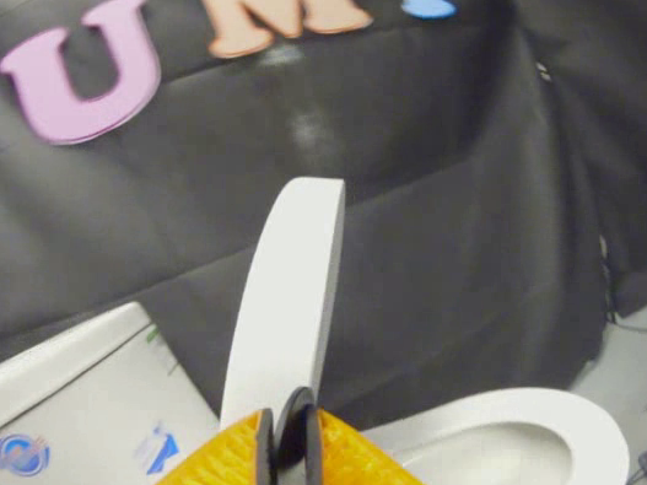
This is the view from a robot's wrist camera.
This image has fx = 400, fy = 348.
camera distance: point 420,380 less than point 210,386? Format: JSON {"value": false}
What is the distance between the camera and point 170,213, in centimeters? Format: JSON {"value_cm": 61.0}
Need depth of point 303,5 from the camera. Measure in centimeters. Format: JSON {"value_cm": 63.0}
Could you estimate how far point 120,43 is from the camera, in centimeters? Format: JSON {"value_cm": 56.0}
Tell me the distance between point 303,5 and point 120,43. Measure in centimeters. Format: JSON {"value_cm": 34.2}
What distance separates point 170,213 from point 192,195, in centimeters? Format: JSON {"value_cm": 4.8}
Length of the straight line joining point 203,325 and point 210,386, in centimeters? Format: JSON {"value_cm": 12.2}
